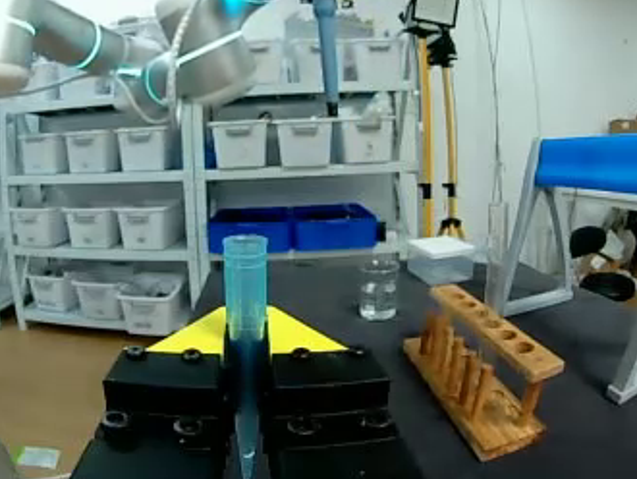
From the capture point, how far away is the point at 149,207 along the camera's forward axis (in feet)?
6.520

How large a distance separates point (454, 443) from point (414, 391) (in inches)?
4.00

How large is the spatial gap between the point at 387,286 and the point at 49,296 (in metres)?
2.221

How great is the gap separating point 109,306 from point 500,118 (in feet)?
9.258

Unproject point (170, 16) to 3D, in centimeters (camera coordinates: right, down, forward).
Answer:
(-18.6, -28.5, 44.3)

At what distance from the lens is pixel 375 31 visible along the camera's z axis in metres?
2.425

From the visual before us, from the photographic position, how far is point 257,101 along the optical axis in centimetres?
231.9

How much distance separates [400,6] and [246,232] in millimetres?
1850

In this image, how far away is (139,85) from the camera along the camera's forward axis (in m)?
0.696

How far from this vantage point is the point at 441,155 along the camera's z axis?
2.599 m

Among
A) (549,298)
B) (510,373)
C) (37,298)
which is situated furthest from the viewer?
(37,298)

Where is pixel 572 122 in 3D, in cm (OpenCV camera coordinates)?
(210.3, -80.8, 275.0)

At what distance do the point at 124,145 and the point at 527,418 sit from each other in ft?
6.920

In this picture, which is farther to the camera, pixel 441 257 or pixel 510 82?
pixel 510 82

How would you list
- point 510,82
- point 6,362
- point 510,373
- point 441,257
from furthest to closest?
point 510,82
point 6,362
point 441,257
point 510,373

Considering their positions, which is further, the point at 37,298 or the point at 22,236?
the point at 37,298

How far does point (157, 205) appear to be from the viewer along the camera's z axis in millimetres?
2073

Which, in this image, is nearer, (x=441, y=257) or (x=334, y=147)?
(x=441, y=257)

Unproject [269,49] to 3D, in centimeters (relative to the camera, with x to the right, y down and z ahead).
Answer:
(-22.8, -93.8, 185.4)

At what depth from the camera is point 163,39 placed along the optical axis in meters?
1.874

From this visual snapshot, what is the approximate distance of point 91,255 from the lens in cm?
197.2

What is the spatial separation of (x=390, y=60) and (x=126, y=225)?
5.396 feet

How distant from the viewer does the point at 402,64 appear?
197.8cm
